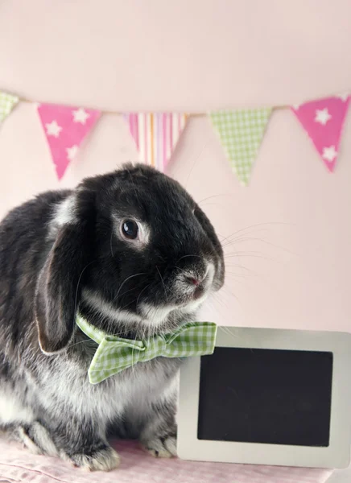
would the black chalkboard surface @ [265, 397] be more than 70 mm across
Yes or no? Yes.
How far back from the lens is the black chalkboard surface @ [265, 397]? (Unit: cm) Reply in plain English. The camera sees the black chalkboard surface @ [265, 397] at a depth of 66.5 cm.
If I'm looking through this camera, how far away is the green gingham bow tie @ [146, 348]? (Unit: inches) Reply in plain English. The green gingham bow tie @ [146, 348] has a depth from the camera of 25.0 in.
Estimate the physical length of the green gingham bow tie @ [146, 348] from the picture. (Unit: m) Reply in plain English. The physical length of the green gingham bow tie @ [146, 348] comes to roughly 0.095 m.
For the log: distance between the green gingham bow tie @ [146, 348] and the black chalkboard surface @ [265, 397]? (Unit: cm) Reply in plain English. As the crow flies, the green gingham bow tie @ [146, 348] to the black chalkboard surface @ [265, 397] is 10.8 cm.
